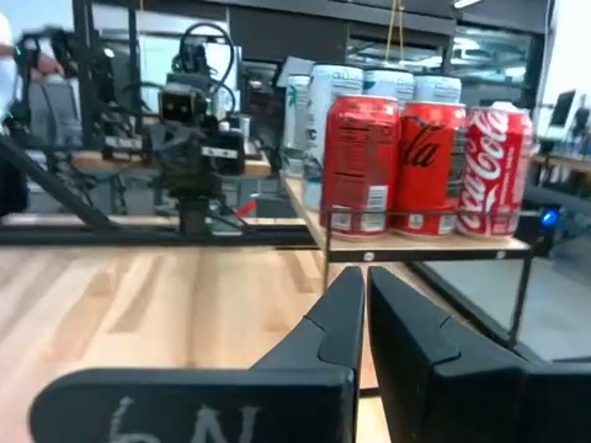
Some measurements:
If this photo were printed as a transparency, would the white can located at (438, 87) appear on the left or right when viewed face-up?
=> right
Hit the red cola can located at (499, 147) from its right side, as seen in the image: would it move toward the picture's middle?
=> yes
